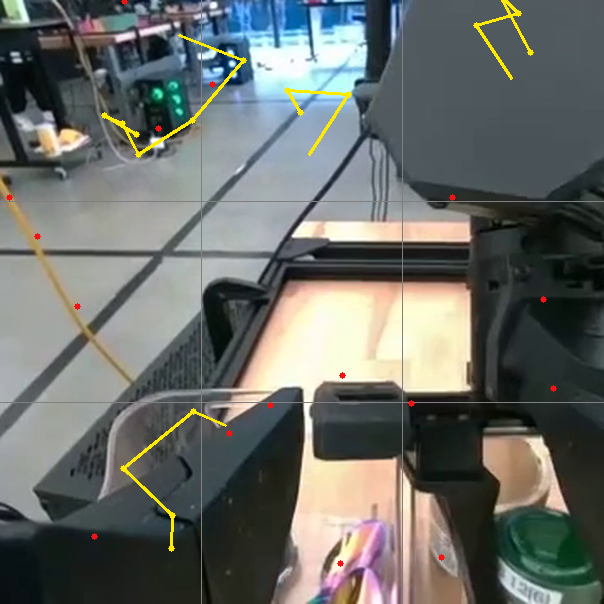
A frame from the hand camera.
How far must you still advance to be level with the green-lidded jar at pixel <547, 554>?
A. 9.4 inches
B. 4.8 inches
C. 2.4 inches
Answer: C
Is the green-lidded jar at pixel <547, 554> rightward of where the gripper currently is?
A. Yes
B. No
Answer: A
